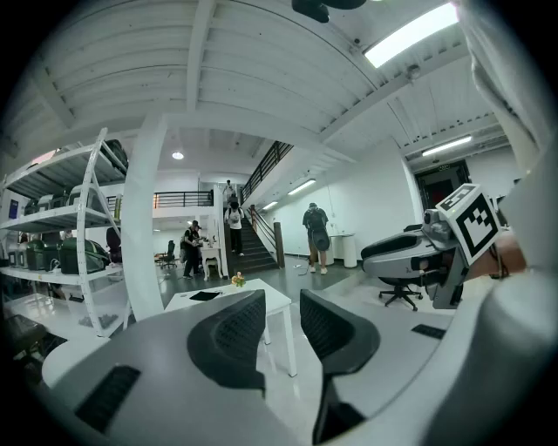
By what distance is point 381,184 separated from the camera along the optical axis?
2.253m

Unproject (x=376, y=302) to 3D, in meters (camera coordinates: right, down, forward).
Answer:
(1.403, 1.158, 1.522)

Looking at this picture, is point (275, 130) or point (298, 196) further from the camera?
point (298, 196)

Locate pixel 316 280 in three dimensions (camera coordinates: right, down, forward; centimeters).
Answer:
(67.9, 105.4, 233.1)

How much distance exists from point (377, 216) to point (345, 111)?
205.9 cm

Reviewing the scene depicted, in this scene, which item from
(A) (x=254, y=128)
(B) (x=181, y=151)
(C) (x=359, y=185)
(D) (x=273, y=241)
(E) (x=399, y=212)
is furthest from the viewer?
(B) (x=181, y=151)

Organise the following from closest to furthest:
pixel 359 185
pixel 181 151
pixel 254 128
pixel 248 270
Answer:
1. pixel 254 128
2. pixel 359 185
3. pixel 248 270
4. pixel 181 151

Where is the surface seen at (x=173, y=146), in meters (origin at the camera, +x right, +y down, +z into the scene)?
(-4.787, -3.486, 4.442)

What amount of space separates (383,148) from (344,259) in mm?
2560

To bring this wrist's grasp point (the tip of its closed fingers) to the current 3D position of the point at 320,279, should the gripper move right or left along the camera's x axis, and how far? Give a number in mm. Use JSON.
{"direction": "right", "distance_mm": 749}

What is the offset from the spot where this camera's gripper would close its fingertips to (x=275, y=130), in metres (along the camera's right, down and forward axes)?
(-0.091, -1.418, 1.560)

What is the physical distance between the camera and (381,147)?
83.24 inches

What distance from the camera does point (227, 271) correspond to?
2.843 meters

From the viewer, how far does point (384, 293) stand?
1.595 meters

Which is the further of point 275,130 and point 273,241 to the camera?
point 273,241

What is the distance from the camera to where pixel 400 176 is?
1891mm

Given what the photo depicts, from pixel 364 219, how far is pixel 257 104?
291.7cm

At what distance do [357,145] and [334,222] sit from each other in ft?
6.408

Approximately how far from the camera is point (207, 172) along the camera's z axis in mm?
6272

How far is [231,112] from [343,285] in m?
3.135

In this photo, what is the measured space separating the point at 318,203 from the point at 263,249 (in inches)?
88.29

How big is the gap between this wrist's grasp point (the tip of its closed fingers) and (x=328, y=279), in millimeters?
2562

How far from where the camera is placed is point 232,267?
2.936 m

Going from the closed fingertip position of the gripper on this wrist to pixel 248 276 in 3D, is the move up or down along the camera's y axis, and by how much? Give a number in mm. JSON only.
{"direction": "down", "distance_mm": 1187}

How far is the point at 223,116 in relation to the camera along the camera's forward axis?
1.314 m

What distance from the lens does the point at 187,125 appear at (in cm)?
120.1

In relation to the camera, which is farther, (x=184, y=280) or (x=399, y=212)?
(x=184, y=280)
